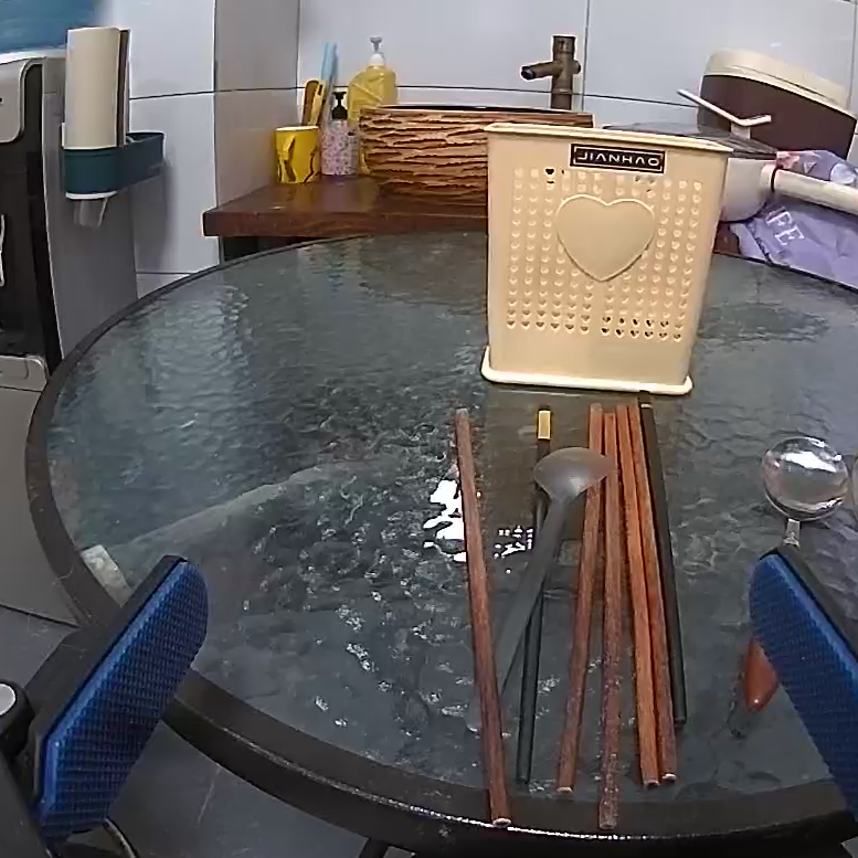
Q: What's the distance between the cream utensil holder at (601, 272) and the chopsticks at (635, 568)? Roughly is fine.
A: 8 inches
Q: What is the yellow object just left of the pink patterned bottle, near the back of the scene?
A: It is a yellow cup with a dark pattern on it.
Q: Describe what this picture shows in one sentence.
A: A gripper with two blue pads faces a round table holding chopsticks, two spoon-like utensils and a cream holder with a heart on its front, with a basin and tap behind.
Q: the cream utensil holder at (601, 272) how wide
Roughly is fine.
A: 5 inches
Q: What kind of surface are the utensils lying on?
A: A round, textured glass tabletop with a dark rim.
